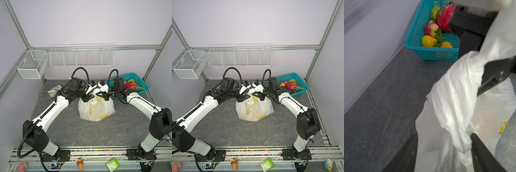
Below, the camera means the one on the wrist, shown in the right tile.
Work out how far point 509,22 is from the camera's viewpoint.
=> 1.7 in
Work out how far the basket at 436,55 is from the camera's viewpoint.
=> 15.3 in
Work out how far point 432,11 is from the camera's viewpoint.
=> 19.2 in
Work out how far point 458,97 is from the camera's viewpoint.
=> 2.8 in
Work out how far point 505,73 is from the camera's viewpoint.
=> 3.4 in
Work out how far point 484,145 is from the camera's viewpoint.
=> 2.8 in
